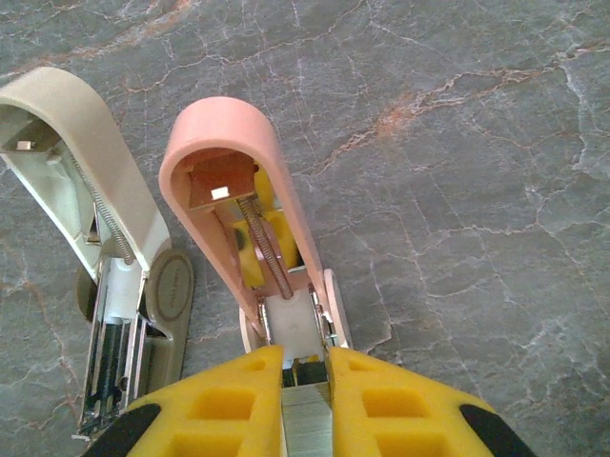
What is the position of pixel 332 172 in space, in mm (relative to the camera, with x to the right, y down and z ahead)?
(8, -19, 135)

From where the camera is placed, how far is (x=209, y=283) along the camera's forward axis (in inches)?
5.18

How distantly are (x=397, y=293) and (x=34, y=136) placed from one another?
0.106 metres

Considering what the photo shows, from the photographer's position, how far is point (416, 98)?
137 millimetres

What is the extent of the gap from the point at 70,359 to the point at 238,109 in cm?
12.0

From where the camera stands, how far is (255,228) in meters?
0.082

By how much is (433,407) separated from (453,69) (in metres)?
0.120

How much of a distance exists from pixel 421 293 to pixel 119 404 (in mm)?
98

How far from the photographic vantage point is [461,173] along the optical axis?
127 mm

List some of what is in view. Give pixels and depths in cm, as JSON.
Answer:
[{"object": "table", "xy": [457, 190], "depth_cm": 12.6}]

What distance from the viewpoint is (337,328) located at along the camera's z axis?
0.099m

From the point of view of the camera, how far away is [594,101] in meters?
0.126

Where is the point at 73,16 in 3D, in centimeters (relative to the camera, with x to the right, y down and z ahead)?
(-11.2, -10.0, 17.6)

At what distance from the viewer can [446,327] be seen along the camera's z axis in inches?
4.54

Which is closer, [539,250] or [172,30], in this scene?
[539,250]

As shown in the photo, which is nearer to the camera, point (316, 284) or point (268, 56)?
point (316, 284)

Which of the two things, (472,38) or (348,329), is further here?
(472,38)

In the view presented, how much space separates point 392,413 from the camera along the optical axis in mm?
73
